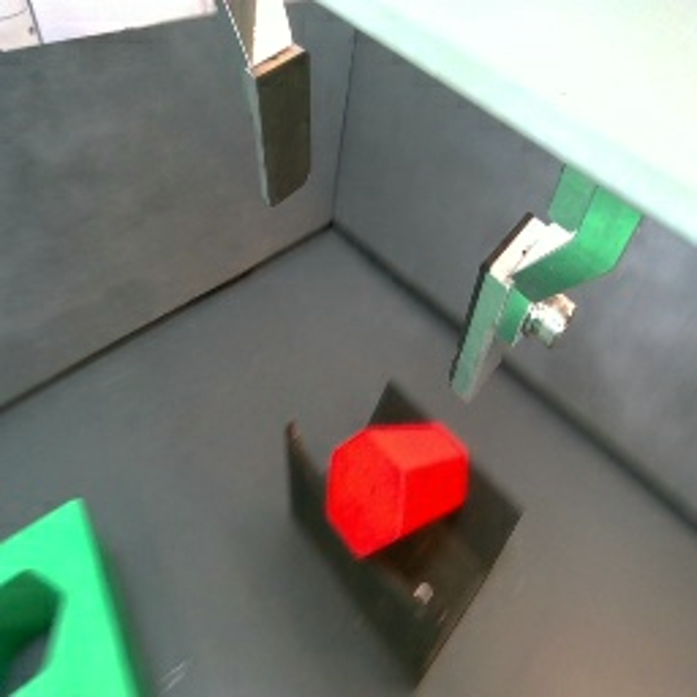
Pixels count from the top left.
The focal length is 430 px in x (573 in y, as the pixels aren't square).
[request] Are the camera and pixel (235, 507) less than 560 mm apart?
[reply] yes
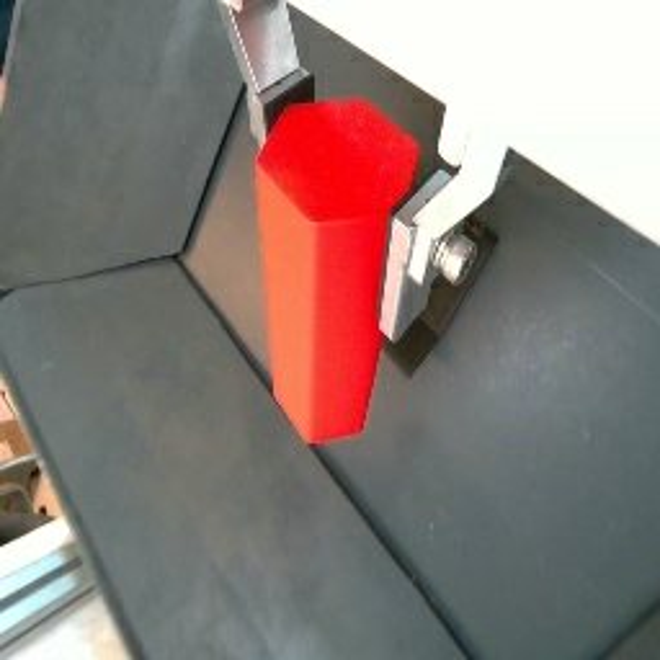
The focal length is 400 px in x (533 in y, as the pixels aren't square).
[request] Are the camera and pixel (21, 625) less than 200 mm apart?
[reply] no
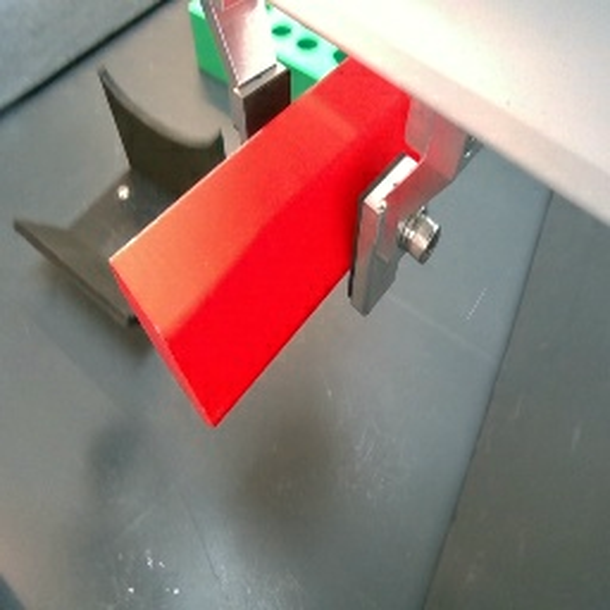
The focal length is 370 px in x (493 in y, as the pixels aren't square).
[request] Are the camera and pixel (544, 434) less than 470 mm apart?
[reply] yes
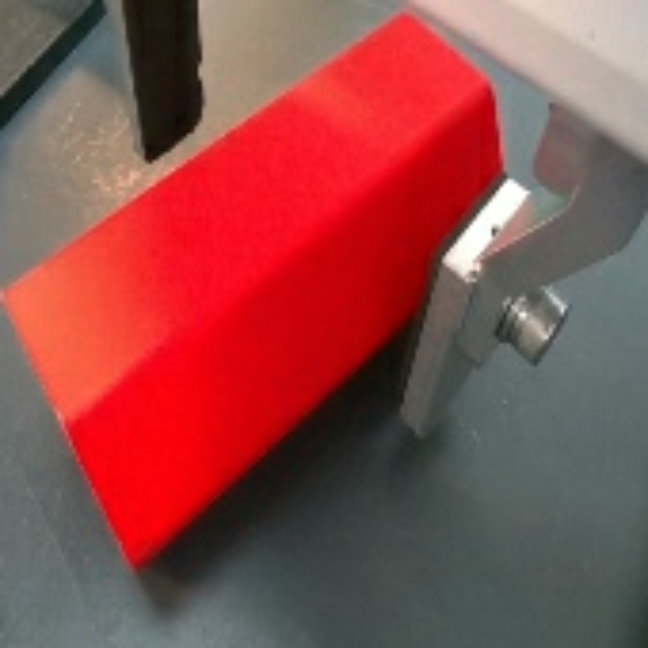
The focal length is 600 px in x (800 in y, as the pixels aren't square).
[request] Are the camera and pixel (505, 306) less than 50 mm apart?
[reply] no
